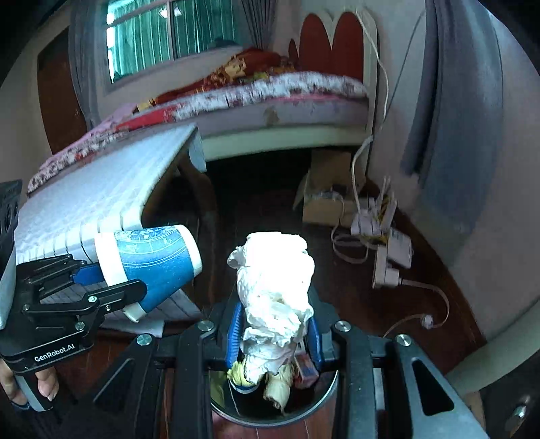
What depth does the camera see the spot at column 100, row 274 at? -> About 13.1 cm.
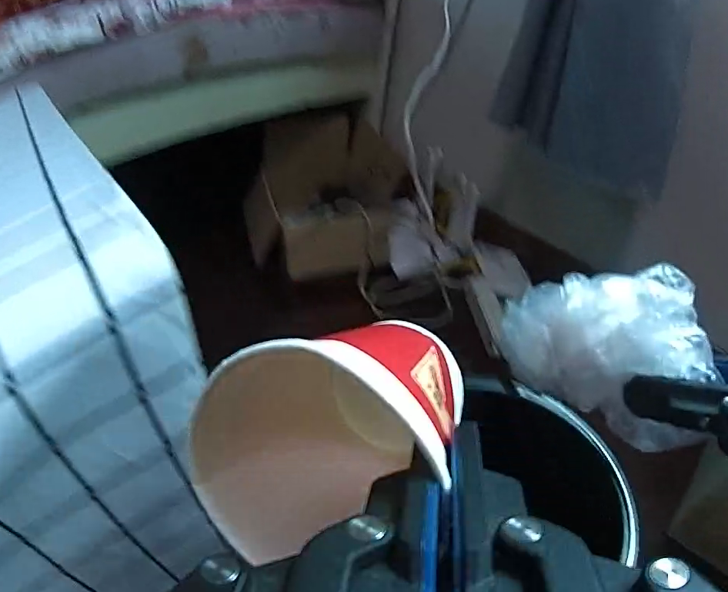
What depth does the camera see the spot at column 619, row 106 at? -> About 49.8 cm.
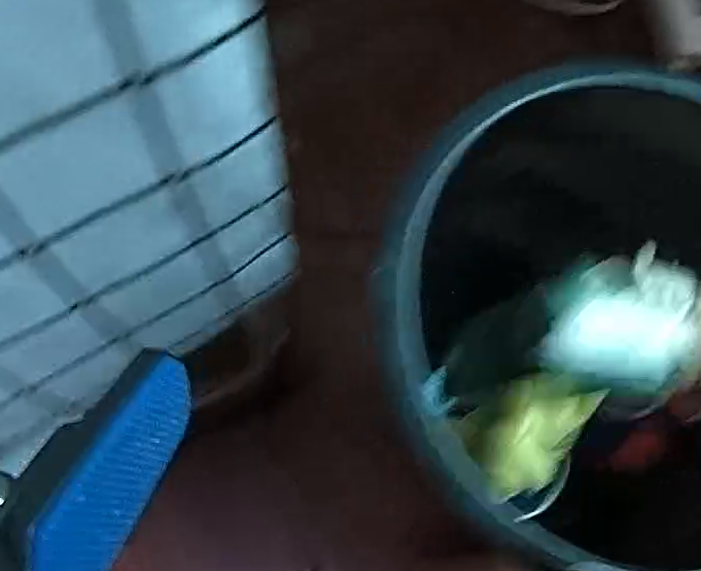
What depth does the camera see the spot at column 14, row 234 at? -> About 14.7 cm.
